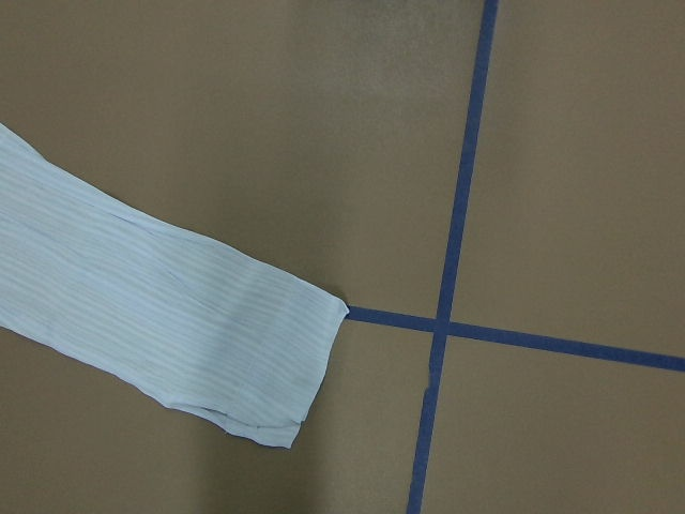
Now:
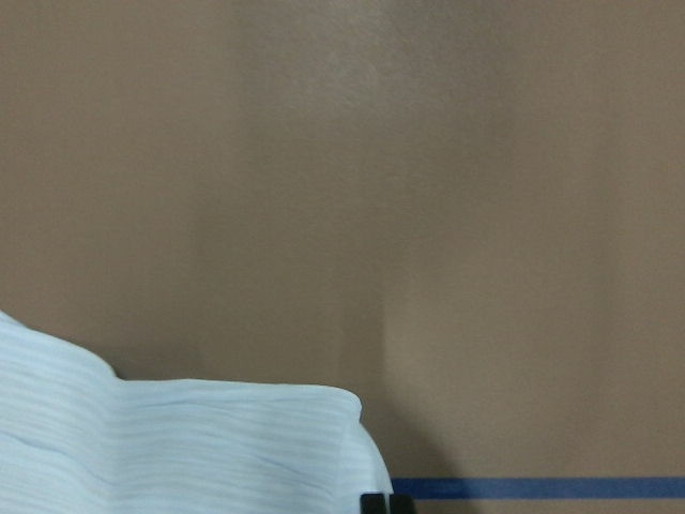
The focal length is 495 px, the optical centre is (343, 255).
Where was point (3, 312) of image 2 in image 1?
[44, 158]
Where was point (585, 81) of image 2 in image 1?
[390, 84]
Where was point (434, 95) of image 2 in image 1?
[307, 78]
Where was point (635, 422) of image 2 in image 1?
[393, 281]
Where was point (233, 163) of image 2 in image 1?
[191, 96]
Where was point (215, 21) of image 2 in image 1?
[197, 19]
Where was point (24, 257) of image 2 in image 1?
[63, 129]
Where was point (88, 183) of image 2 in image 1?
[109, 94]
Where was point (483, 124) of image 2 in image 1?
[331, 97]
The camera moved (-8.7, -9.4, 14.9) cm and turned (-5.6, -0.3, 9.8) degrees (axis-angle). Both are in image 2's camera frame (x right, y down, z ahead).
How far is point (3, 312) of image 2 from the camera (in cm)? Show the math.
Match in image 1: (44, 158)
Lens distortion: small
With the camera's turn undone = (44, 158) rotated by (5.6, 0.3, -9.8) degrees = (25, 161)
Shift in y = 161 − 312 = -151 px
Pixels from centre = 161 − 255 = -94 px
Depth = (focal length × move down − pixels from centre × move ahead) ÷ shift = (495 × (-9.4) − (-94) × 14.9) ÷ (-151) = (-4653 − (-1400.6)) ÷ (-151) = -3252.4 ÷ (-151) = 21.5 cm
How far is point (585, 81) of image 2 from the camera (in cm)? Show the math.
Match in image 1: (390, 84)
Lens distortion: small
With the camera's turn undone = (390, 84) rotated by (5.6, 0.3, -9.8) degrees = (359, 22)
Shift in x = 359 − 585 = -226 px
Pixels from centre = 359 − 343 = 16 px
Depth = (focal length × move right − pixels from centre × move ahead) ÷ shift = (495 × (-8.7) − 16 × 14.9) ÷ (-226) = (-4306.5 − 238.4) ÷ (-226) = -4544.9 ÷ (-226) = 20.1 cm
